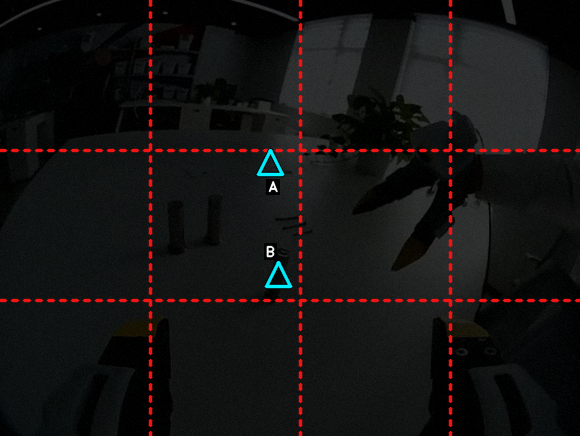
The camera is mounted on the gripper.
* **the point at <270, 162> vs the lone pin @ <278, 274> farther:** the point at <270, 162>
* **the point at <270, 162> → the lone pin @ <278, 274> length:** 21.0 inches
